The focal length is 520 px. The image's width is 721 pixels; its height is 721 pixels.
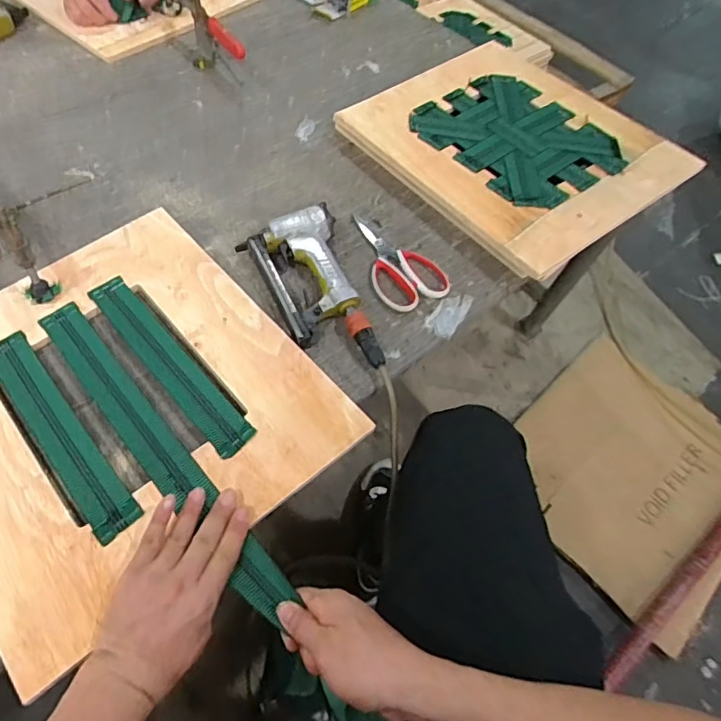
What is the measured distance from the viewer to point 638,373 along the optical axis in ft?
4.362

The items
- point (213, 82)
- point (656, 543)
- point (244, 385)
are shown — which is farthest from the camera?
point (656, 543)

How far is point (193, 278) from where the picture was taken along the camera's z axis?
0.659 m

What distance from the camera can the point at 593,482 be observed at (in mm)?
1171

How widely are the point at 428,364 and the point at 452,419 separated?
0.653 m

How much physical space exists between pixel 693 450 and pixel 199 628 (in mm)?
1150

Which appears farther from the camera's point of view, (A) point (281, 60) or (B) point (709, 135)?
(B) point (709, 135)

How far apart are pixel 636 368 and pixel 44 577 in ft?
4.275

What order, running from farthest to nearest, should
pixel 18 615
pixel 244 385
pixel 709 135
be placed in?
pixel 709 135 → pixel 244 385 → pixel 18 615

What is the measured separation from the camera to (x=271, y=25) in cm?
102.4

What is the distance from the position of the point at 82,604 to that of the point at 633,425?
116.0 cm

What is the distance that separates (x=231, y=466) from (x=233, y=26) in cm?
92.7

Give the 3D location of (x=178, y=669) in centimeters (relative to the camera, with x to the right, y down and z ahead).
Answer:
(-15.4, 25.7, 43.7)

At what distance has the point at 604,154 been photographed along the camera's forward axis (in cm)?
84.2

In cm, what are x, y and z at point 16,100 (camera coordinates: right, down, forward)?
(-59.7, -45.2, 81.2)

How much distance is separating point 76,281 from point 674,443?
4.059ft

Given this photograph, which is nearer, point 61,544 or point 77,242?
point 61,544

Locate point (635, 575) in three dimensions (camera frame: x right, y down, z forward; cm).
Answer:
(52.4, 41.3, 111.0)

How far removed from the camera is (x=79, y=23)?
902mm

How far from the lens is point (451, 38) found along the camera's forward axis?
109.6 centimetres

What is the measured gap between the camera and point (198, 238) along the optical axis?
2.330ft

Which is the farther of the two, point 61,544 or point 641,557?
point 641,557

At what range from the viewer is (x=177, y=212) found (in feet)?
2.385
